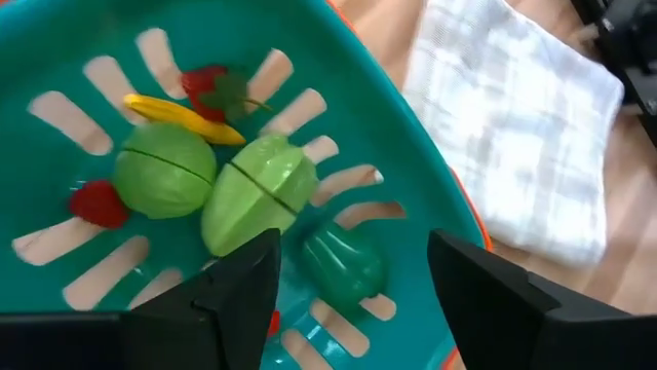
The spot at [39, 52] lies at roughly 12.1cm from the camera.
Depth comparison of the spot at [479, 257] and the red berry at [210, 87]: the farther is the red berry at [210, 87].
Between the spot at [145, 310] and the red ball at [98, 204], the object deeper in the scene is the red ball at [98, 204].
